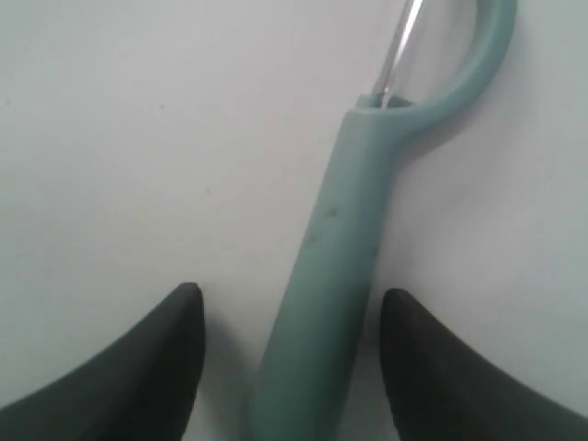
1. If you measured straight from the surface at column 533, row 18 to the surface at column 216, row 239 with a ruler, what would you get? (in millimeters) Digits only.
106
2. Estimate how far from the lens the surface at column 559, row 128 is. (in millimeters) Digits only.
127
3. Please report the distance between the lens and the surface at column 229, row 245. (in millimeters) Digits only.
126
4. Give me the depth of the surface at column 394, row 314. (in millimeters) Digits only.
104
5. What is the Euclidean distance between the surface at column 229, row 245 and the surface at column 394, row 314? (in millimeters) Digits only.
49
